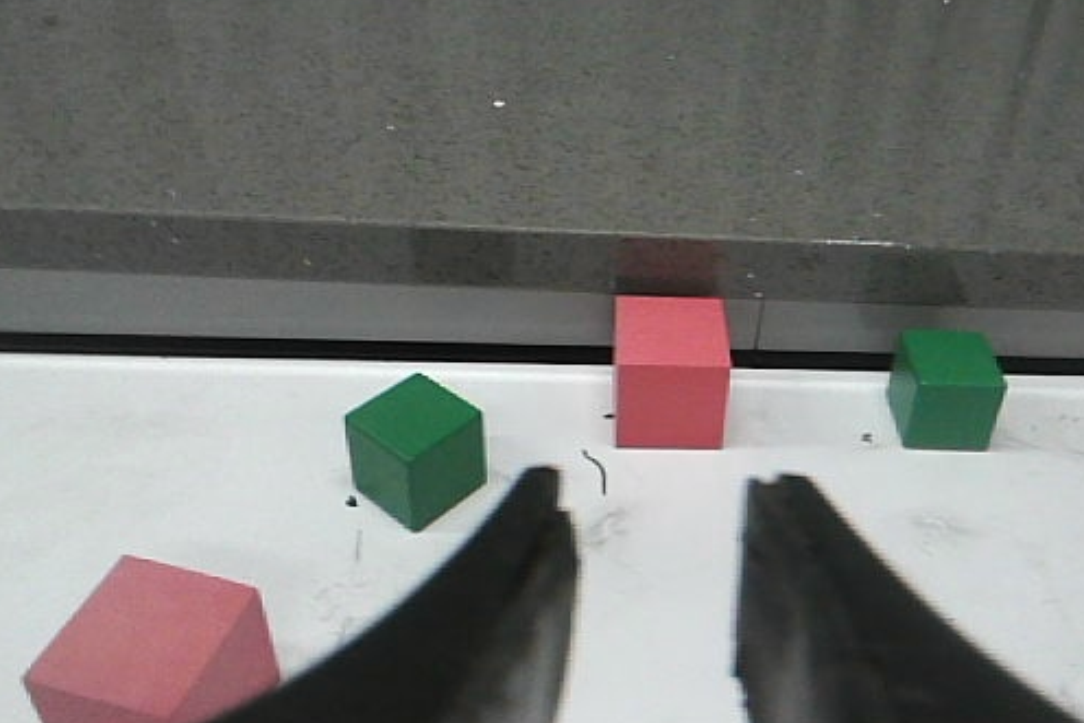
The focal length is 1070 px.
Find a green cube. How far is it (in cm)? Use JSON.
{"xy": [418, 435], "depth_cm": 51.0}
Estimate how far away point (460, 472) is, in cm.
53.1
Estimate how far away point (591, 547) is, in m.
0.525
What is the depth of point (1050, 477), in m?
0.590
